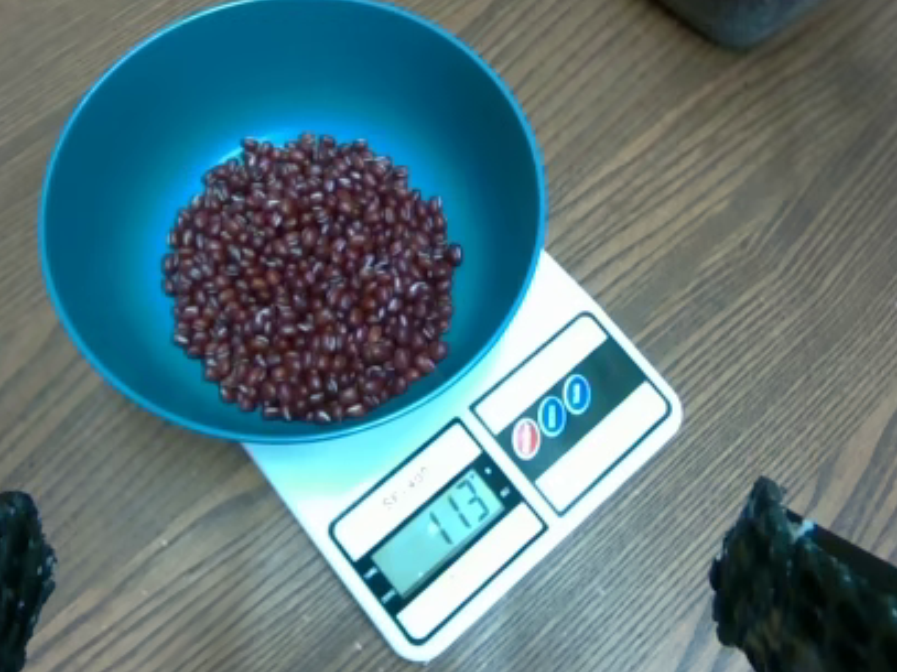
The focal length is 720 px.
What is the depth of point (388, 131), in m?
0.304
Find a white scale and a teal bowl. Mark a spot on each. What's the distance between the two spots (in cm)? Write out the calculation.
White scale: pixel (435, 501), depth ≈ 27.8 cm
Teal bowl: pixel (278, 67), depth ≈ 28.9 cm
Gap across the image ≈ 18.3 cm
Depth gap = 28.9 − 27.8 = 1.1 cm
Distance = √(gap across the image² + depth gap²) = √(18.3² + 1.1²) = 18.3 cm
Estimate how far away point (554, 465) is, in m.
0.286
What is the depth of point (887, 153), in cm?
36.3
